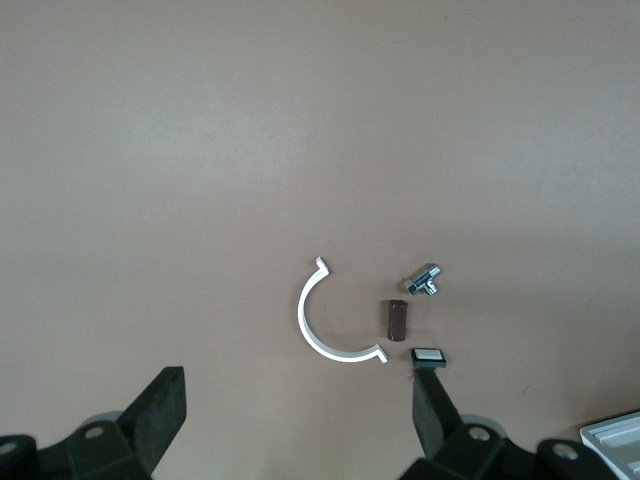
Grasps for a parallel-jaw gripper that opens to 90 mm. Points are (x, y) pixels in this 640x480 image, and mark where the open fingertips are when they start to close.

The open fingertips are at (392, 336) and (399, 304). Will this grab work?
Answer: No

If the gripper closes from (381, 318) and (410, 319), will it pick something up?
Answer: Yes

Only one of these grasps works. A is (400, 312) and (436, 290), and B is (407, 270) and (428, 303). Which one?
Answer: B

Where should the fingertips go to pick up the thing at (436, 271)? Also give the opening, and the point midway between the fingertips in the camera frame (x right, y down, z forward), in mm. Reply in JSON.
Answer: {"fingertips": [[415, 267], [435, 296]], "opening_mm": 58, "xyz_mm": [163, 61, 618]}

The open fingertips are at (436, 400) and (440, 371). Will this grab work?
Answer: No

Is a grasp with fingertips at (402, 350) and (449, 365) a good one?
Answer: Yes

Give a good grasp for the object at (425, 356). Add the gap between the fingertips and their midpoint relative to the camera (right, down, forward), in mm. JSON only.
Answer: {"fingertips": [[402, 354], [451, 354]], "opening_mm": 81, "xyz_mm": [170, 180, 634]}

